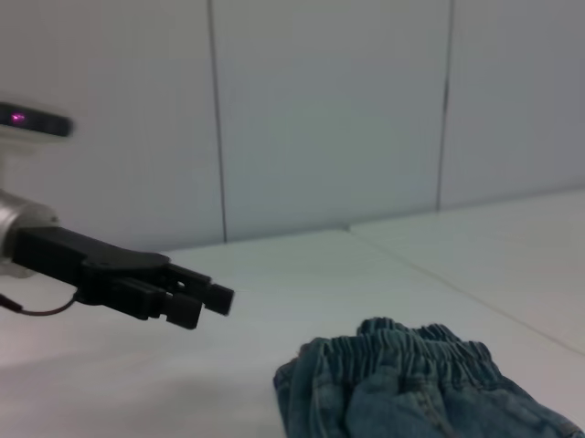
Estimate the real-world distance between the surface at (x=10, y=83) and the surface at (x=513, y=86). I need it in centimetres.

76.0cm

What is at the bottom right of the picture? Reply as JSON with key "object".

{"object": "blue denim garment with an elastic waist"}

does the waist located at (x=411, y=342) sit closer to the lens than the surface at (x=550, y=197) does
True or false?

true

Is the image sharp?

No, the image is somewhat soft and blurry.

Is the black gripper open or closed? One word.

Open

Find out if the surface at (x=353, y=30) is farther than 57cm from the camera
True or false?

true

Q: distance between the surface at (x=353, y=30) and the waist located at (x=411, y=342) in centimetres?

54.9cm

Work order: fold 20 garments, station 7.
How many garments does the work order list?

The work order lists 20 garments.

